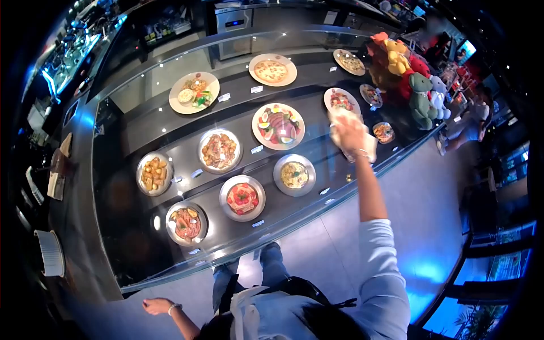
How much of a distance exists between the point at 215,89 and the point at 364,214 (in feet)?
2.707

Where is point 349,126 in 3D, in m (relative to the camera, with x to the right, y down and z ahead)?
(0.227, -0.149, 0.493)

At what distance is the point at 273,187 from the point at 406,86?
3.013 ft

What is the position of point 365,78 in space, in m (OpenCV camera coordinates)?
(0.685, -0.739, 1.057)

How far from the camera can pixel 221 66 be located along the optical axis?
1.770m

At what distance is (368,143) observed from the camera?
1.632ft

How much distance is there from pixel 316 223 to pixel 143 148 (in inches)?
56.42

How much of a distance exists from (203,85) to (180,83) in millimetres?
151

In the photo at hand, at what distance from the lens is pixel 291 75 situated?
2.799ft

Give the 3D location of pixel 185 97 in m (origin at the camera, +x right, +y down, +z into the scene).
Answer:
(-0.437, -0.373, 0.693)

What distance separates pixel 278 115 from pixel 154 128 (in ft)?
3.186

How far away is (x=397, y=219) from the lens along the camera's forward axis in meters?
1.293

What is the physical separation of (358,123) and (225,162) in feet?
1.956

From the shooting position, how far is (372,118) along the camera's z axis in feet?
3.634

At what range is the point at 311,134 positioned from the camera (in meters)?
2.120

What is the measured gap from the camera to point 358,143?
1.510 feet

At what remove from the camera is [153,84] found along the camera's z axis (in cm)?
324.4

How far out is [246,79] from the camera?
80.1cm
